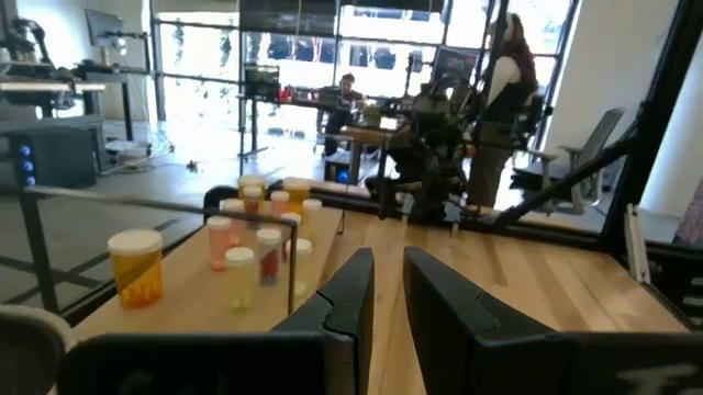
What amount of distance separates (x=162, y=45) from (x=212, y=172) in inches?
73.82

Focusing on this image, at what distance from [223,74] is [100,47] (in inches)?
48.70

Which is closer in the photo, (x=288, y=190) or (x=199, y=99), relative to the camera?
(x=288, y=190)

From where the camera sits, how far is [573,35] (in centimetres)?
350.9

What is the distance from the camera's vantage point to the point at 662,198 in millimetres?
3432

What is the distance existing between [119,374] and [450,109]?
783 mm

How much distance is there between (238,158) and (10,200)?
2.056 meters

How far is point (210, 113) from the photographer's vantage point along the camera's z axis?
4453 millimetres

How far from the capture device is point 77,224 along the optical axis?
238.1cm

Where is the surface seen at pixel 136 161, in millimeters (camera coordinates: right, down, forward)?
(-2279, -409, 3686)

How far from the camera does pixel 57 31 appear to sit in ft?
11.110

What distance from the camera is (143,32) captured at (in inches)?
161.31

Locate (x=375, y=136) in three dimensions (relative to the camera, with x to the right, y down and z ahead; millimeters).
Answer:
(119, -381, 2106)

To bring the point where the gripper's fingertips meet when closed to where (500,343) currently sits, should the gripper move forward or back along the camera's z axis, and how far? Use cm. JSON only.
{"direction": "back", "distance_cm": 5.9}

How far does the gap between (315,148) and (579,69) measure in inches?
112.29

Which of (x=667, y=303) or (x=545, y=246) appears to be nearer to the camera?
(x=667, y=303)

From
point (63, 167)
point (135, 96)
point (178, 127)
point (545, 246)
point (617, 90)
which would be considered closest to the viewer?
point (545, 246)

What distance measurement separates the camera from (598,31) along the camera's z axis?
3.457m

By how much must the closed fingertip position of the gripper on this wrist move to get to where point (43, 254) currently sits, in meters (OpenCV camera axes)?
(-0.252, 0.022, 0.164)

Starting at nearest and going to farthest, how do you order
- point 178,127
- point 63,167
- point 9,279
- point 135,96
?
point 9,279 → point 63,167 → point 135,96 → point 178,127

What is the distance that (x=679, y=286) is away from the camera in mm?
694

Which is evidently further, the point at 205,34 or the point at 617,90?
the point at 205,34

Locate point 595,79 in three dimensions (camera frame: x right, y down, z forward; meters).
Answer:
(2.399, -1.211, 3.505)

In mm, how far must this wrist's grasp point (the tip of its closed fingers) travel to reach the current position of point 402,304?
387

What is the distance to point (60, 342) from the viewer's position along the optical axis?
0.173m

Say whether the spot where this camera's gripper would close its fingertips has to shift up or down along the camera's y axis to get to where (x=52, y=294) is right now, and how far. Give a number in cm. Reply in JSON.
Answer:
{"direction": "down", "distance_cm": 5.7}

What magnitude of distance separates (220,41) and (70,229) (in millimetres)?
2850
